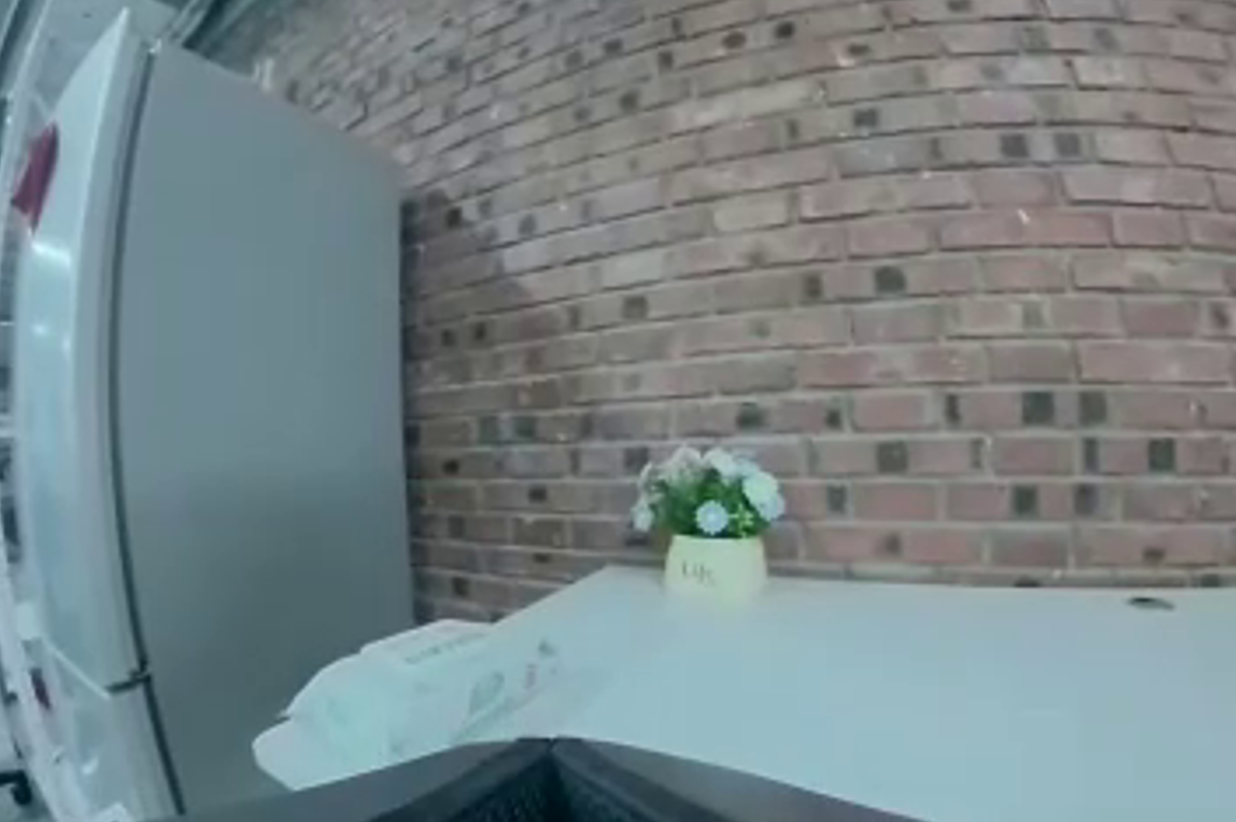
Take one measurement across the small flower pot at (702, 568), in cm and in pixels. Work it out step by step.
Physical size ≈ 11.6 cm
Edges: (666, 566), (764, 571)
Size in the image = sqrt((764 - 666)^2 + (571 - 566)^2) = 98 px
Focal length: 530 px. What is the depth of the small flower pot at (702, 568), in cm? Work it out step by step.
Depth = focal length * physical size / size in the image = 530 * 11.6 / 98 = 62.7 cm
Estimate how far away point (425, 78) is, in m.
0.88
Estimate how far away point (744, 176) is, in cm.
66.3
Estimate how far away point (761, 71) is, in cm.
63.1
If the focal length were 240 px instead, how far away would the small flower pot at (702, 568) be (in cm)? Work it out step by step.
Depth = focal length * physical size / size in the image = 240 * 11.6 / 98 = 28.4 cm
